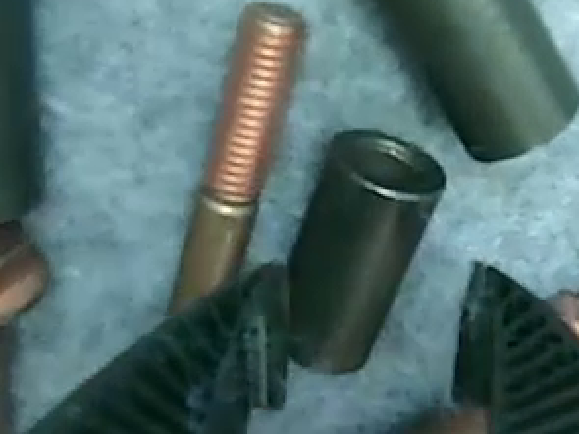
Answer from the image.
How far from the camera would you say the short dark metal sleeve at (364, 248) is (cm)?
12.5 centimetres
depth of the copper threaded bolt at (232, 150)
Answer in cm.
12.7 centimetres
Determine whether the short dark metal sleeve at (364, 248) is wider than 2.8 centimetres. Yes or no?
no
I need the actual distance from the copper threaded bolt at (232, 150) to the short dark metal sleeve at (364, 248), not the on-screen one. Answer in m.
0.023 metres
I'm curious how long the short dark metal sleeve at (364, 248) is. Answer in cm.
3.8 centimetres
